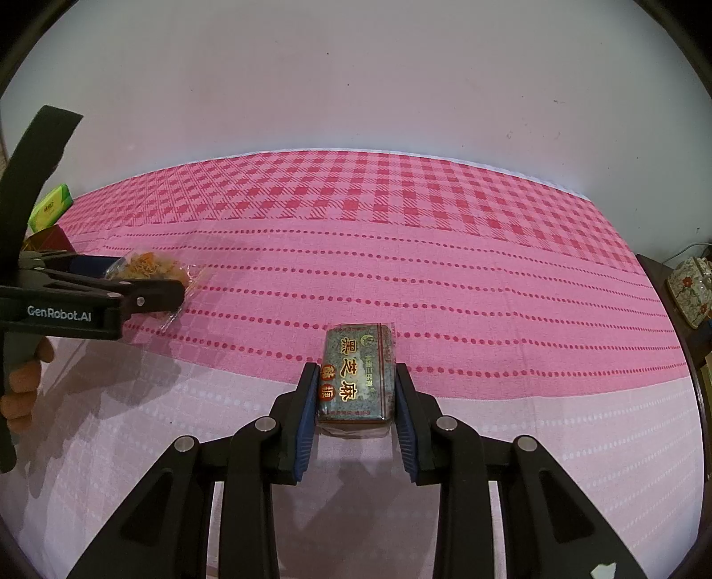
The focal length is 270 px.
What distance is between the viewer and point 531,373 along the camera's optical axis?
0.409ft

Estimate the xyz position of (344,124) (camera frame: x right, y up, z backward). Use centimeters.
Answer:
(-1.3, 22.0, -28.9)

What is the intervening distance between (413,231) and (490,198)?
115 mm

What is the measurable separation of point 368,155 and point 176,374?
11.83 inches

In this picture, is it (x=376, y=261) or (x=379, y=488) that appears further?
(x=376, y=261)

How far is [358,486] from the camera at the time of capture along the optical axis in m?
0.095

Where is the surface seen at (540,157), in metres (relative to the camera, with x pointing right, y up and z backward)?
(0.253, 0.197, -0.272)

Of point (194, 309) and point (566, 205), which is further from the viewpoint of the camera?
point (566, 205)

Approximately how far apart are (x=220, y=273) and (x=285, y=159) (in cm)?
19.9

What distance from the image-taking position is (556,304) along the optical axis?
155 millimetres

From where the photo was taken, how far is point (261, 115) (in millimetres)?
282

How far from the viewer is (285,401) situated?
0.292ft

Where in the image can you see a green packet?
(51, 207)

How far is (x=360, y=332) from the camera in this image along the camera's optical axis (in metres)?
0.118

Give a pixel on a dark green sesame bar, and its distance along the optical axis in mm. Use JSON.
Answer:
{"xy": [358, 379], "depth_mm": 106}

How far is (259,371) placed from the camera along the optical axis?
12.8 cm

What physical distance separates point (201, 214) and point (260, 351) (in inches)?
6.72

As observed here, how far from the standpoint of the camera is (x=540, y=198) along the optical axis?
257mm

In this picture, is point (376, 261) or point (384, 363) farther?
point (376, 261)

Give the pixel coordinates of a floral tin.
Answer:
[690, 285]
